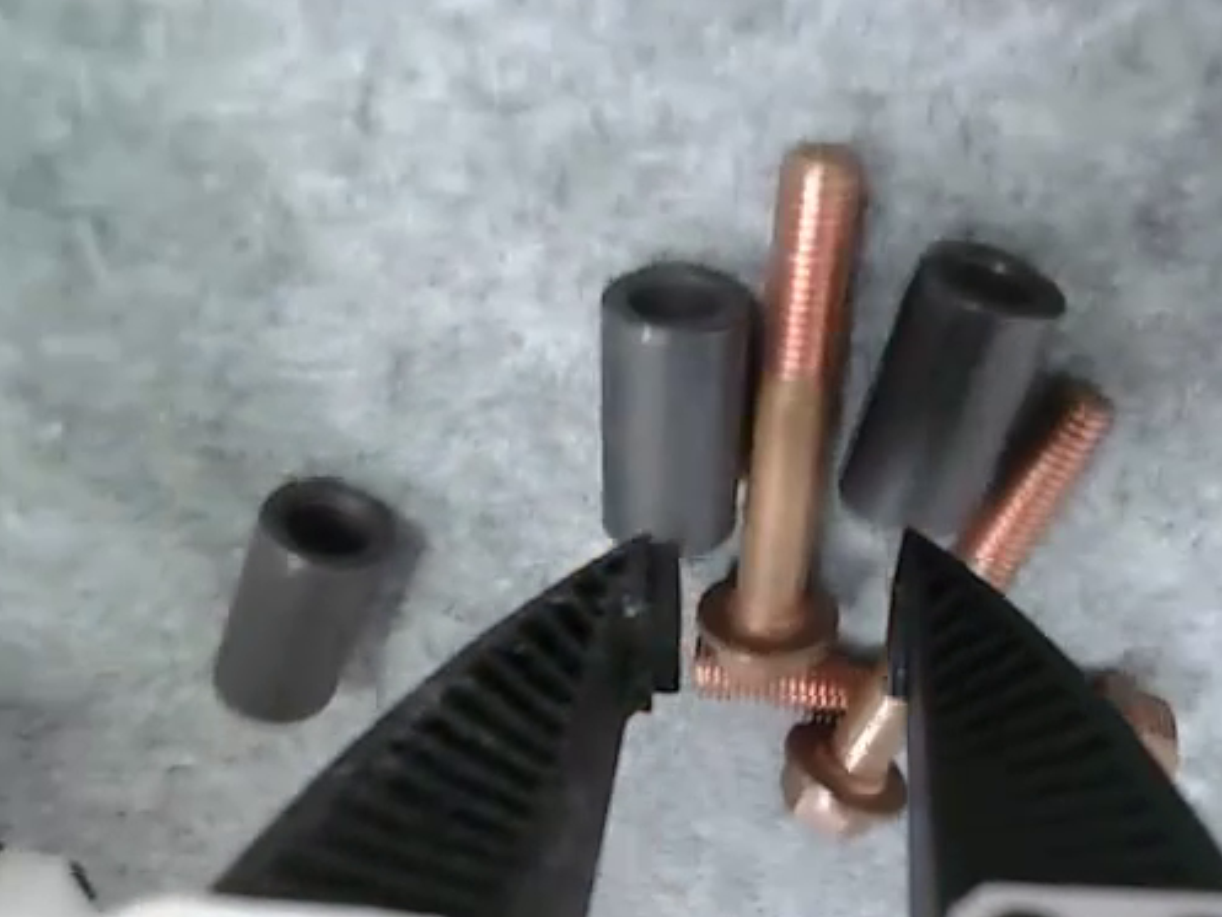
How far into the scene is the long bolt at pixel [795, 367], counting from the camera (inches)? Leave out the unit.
5.3
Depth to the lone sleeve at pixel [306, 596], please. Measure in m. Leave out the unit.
0.144
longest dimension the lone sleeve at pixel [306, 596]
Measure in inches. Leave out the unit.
1.4
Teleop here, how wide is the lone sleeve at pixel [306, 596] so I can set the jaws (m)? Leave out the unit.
0.018
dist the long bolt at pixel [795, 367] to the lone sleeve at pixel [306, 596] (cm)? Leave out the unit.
7.0
